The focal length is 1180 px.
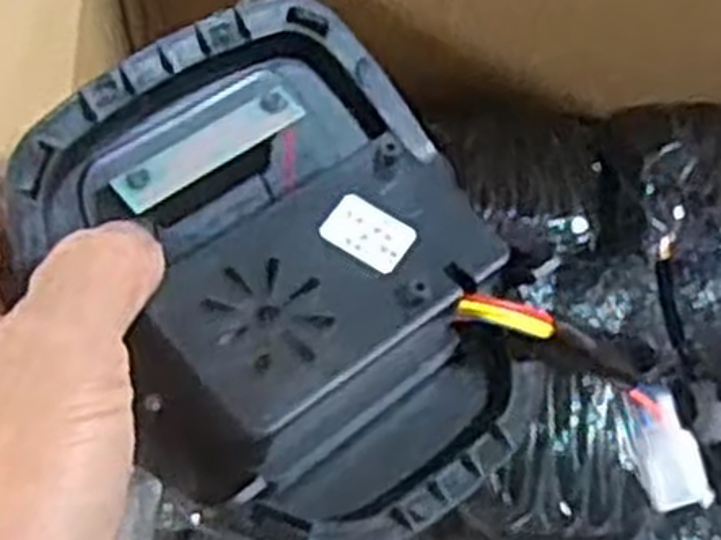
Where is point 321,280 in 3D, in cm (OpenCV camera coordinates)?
(-0.9, 0.3, 28.5)

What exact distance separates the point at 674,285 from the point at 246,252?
40.3 centimetres

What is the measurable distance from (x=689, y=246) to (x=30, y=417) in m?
0.470

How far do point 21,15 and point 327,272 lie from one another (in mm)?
250

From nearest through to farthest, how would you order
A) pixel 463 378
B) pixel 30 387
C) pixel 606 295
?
pixel 30 387 → pixel 463 378 → pixel 606 295

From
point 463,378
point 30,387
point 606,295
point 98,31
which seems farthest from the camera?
point 606,295

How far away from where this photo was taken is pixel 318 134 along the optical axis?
1.078ft

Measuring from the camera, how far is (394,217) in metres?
0.299

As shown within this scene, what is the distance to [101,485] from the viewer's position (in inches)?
8.96

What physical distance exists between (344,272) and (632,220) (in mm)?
388

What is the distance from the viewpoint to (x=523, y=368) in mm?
308

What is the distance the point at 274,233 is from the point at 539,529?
0.318m

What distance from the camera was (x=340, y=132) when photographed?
1.098 ft

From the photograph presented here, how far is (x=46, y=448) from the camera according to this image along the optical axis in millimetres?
221

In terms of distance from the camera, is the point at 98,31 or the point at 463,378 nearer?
the point at 463,378

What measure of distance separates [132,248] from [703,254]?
43.3 cm

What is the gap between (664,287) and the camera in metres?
0.642

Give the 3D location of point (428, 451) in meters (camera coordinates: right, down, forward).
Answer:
(0.017, 0.045, 0.298)

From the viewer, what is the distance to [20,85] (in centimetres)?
46.8

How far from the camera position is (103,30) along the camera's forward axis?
49.7 cm

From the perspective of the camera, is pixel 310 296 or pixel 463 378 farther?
pixel 463 378

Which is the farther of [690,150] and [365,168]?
[690,150]

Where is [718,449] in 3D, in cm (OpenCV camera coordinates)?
(17.9, 9.0, 61.3)
